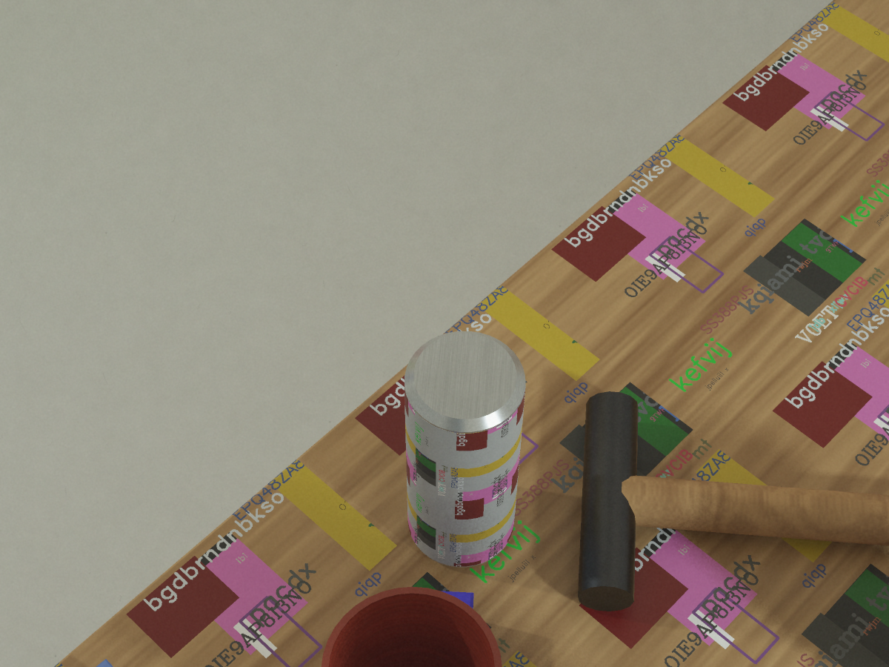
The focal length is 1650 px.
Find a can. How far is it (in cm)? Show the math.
Pixel: (463, 446)
Endpoints: (406, 449), (519, 449)
Span in pixels = 519 − 406 = 113 px
True span ≈ 5.1 cm
Depth = focal length × true span ÷ span in pixels = 1650 × 5.1 ÷ 113 = 74.5 cm
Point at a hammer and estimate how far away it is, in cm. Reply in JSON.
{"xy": [689, 507], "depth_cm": 80.6}
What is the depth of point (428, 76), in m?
2.184
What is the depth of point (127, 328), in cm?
194.6
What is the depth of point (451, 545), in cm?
79.1
